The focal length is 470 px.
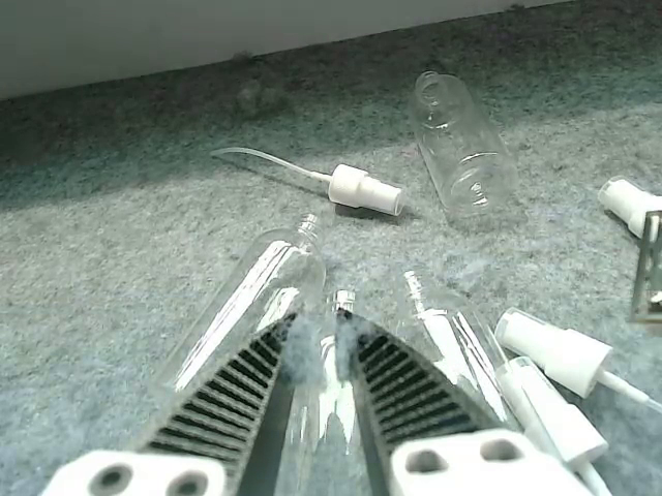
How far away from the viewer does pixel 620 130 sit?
0.985 feet

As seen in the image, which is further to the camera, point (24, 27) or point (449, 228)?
point (24, 27)

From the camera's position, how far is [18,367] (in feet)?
0.778

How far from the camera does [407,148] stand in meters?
0.314

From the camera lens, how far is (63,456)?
204 millimetres

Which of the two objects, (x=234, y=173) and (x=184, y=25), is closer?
(x=234, y=173)

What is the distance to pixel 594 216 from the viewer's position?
255 mm

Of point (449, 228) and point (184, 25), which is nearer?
point (449, 228)

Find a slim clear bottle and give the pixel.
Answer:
(329, 408)

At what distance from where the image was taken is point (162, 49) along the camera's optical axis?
1.363 ft

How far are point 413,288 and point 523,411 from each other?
0.081 meters

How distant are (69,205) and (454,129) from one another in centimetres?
26.8

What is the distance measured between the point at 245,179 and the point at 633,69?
29.4cm

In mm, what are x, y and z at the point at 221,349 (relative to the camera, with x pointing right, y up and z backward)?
(-43, -40, -184)

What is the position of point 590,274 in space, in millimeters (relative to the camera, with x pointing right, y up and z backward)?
(128, -14, -232)

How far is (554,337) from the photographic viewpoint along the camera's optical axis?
7.59 inches

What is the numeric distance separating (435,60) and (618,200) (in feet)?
0.654

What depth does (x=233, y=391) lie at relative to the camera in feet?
0.336
